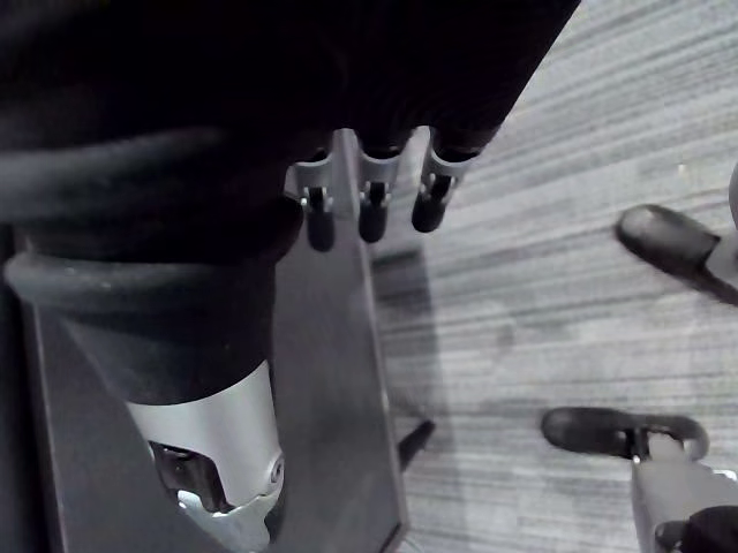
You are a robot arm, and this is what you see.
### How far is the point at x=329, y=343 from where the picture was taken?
The camera is 13.6 inches from the point at x=329, y=343.

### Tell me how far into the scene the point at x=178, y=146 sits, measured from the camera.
I'd estimate 1.6 inches.

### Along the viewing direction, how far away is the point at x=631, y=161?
Roughly 18.7 inches from the viewpoint.

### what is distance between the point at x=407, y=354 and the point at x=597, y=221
14.2 inches or so.

